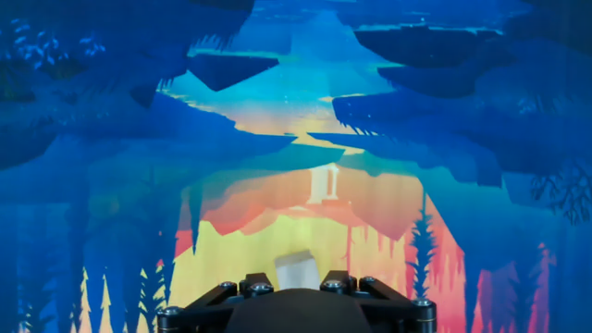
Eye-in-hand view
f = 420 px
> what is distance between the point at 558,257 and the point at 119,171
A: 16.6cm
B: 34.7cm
B
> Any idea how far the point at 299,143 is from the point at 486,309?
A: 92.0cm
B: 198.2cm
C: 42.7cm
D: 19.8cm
D
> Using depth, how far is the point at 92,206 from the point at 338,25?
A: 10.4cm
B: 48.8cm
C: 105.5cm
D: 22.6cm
D
